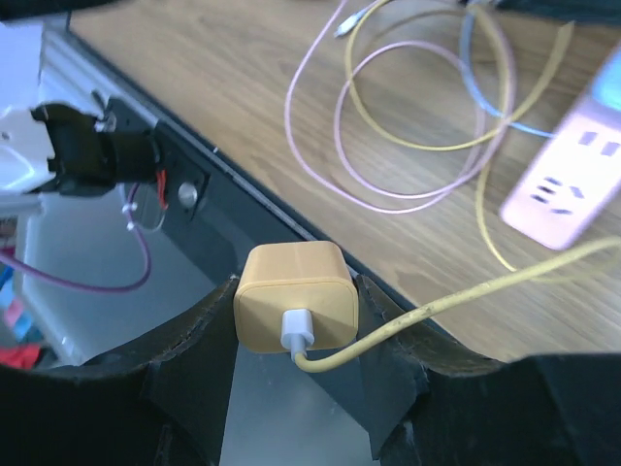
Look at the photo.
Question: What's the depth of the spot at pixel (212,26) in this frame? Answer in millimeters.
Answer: 394

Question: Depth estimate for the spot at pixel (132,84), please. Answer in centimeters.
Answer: 48.8

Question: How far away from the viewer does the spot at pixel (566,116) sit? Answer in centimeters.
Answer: 24.4

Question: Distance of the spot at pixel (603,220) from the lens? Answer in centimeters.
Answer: 24.4

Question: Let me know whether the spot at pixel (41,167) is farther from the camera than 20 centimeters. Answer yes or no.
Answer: Yes.

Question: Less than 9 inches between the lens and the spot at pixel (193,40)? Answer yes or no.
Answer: No.

